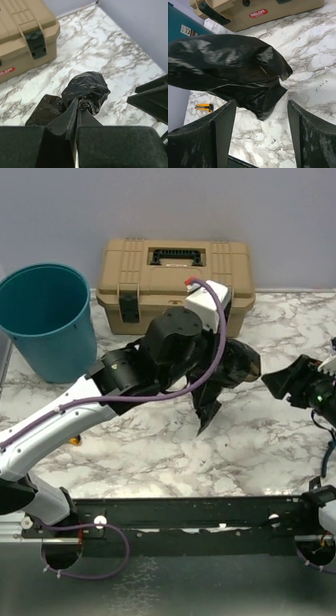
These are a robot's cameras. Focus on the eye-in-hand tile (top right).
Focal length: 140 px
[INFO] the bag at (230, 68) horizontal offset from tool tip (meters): left: 0.043
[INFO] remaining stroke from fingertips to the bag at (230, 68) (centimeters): 6.0
